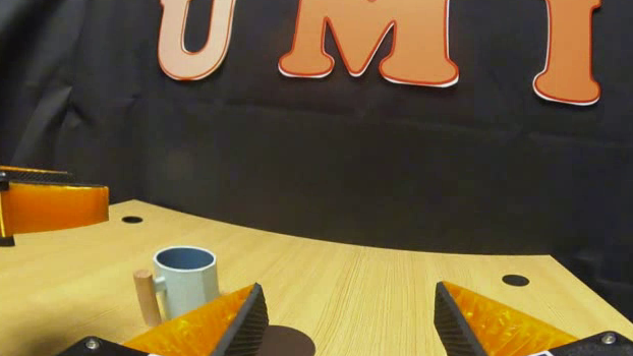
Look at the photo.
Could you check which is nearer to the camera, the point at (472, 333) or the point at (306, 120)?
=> point at (472, 333)
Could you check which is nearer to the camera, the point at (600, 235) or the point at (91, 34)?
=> point at (600, 235)
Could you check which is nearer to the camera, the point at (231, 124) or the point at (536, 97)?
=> point at (536, 97)
